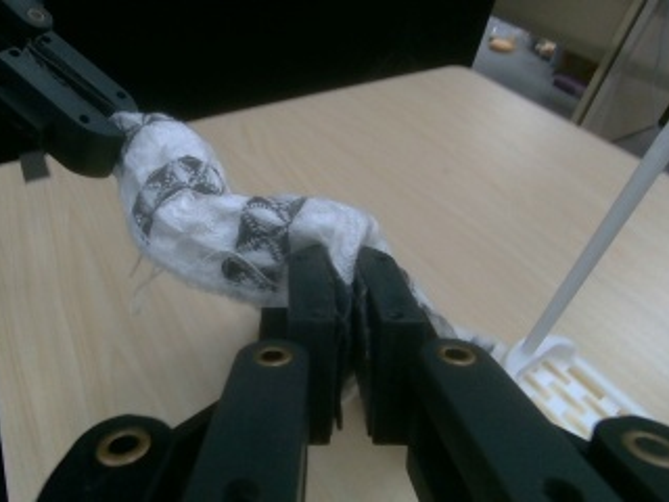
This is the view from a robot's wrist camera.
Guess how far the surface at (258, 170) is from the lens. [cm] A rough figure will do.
roughly 41 cm
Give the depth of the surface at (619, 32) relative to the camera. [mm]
roughly 1455 mm
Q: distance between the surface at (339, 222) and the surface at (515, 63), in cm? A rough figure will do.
roughly 252 cm
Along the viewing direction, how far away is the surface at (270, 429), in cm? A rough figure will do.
roughly 5 cm
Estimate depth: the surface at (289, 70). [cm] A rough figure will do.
roughly 122 cm
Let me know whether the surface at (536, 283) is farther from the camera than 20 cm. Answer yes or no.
yes
